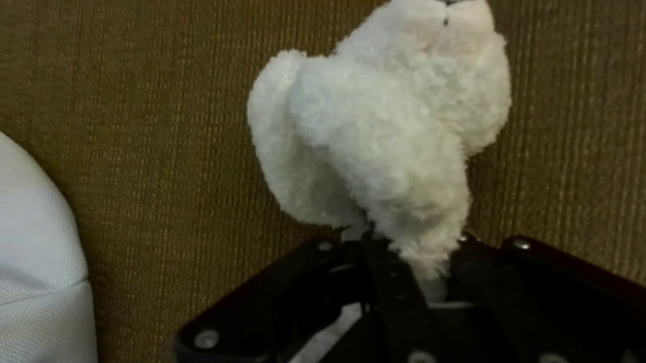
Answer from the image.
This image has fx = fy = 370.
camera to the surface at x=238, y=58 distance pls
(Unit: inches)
Approx. 8.9 inches.

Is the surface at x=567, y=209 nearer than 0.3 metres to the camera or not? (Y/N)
Y.

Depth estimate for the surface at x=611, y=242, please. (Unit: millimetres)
Approx. 167 millimetres.

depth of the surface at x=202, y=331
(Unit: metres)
Approx. 0.085 metres.

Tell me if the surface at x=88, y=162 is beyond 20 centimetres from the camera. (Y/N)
Y.

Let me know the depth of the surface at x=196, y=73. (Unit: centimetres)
Approx. 23.4 centimetres.

